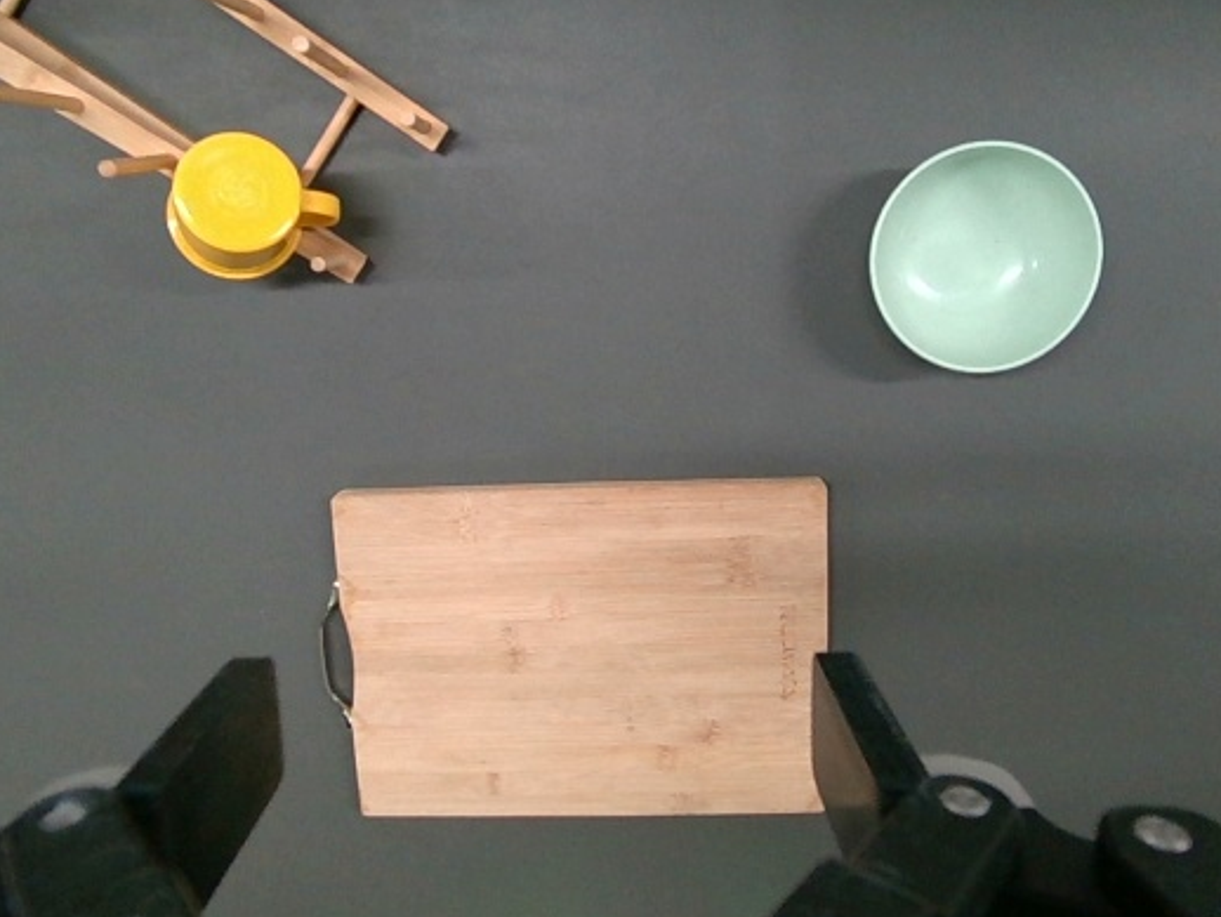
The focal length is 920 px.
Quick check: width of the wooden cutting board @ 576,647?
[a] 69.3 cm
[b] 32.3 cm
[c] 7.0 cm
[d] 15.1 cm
b

